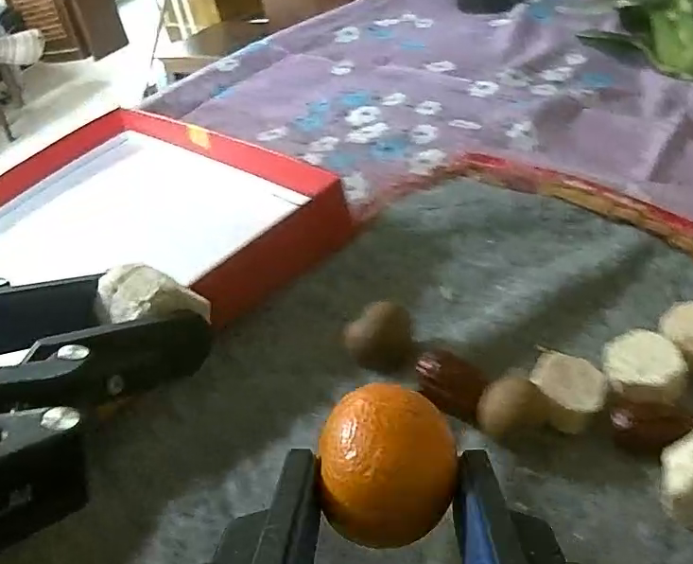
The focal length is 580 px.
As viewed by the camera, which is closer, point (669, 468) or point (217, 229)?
point (669, 468)

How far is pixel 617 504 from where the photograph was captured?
159 millimetres

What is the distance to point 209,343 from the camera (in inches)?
6.36

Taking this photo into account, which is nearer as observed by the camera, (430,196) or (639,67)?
(430,196)

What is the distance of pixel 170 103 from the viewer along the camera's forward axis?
45.6 cm

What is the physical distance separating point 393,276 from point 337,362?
5.1 cm

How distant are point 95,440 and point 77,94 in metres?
3.229

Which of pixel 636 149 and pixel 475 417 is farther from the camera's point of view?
pixel 636 149

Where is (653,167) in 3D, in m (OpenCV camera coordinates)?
(0.165, -0.064, 0.281)

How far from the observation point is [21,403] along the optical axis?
10.2cm

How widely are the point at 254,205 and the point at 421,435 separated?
0.227 m

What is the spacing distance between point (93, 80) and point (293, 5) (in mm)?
1903

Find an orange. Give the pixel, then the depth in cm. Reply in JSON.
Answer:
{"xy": [388, 464], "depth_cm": 10.2}

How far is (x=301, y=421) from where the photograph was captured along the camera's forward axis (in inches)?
8.05

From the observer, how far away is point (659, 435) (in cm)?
16.3

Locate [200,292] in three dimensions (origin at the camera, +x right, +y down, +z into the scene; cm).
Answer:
(-5.8, 0.4, 22.6)

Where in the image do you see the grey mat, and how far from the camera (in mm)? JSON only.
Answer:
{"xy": [623, 561], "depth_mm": 146}

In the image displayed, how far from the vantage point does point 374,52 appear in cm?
46.7

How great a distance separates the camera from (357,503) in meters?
0.102
